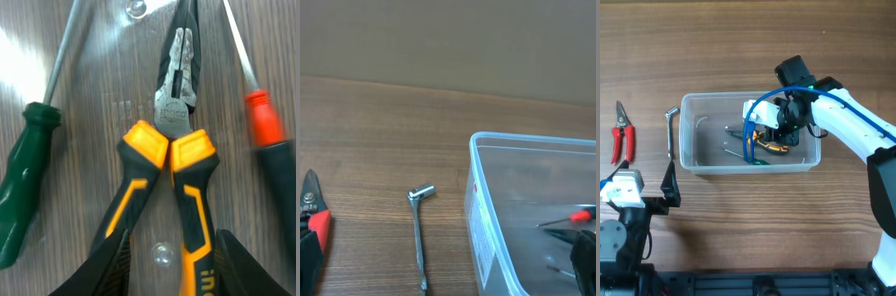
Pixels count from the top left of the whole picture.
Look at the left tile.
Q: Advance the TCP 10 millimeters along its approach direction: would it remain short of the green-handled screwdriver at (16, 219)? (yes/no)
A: yes
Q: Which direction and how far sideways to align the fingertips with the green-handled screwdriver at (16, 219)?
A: 69 millimeters left
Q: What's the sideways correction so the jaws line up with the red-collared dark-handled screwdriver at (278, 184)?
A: 48 millimeters right
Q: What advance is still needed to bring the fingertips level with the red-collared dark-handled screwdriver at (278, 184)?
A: 36 millimeters
